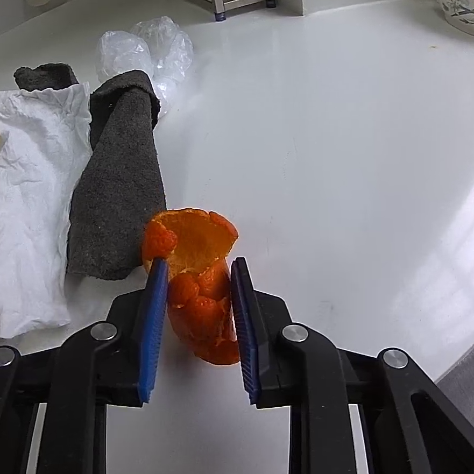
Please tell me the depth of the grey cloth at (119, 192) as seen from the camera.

15.4 centimeters.

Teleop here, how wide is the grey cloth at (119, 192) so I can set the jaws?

3.9 centimeters.

